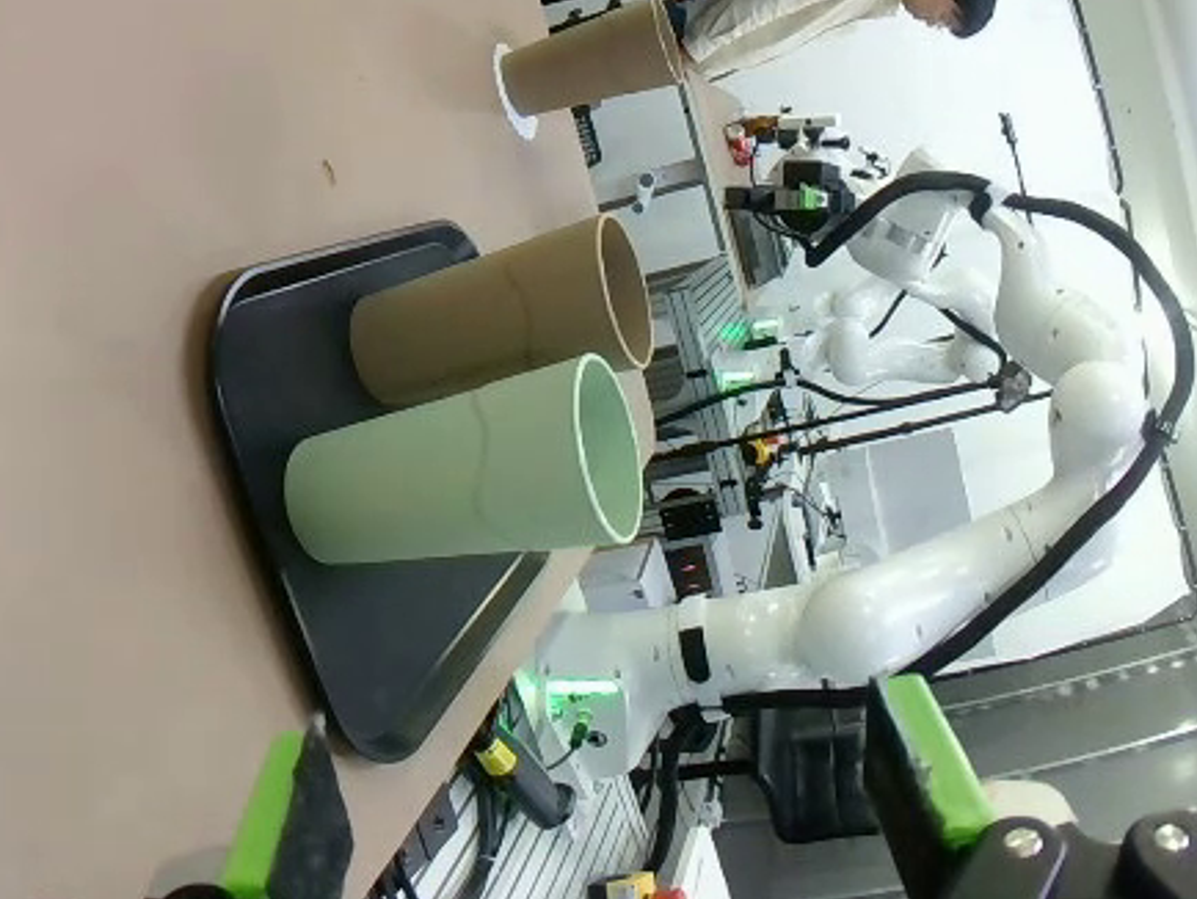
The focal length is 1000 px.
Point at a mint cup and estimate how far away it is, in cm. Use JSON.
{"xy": [508, 464], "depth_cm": 40.8}
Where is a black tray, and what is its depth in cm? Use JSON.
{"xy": [393, 635], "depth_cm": 52.5}
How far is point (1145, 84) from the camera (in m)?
3.958
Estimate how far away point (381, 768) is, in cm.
48.0
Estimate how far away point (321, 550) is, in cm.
45.4
